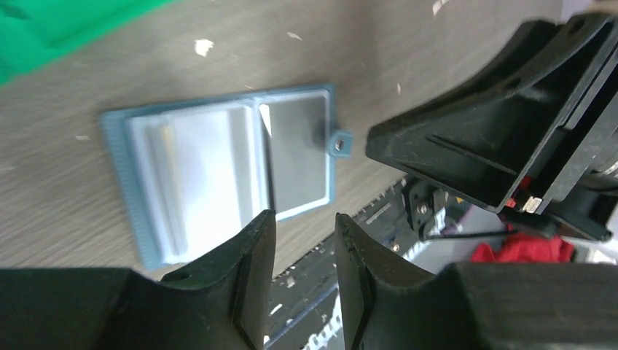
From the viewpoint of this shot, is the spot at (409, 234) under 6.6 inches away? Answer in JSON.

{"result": false}

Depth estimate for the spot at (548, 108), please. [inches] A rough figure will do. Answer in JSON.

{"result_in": 6}

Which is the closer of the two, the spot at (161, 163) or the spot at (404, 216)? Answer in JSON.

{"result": "spot at (161, 163)"}

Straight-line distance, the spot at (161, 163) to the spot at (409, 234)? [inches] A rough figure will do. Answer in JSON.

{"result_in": 12}

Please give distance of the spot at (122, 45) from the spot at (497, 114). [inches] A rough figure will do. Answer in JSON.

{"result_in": 8}

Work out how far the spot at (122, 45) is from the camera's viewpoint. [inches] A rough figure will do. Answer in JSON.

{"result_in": 6}

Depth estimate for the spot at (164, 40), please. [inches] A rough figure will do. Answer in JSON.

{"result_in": 7}

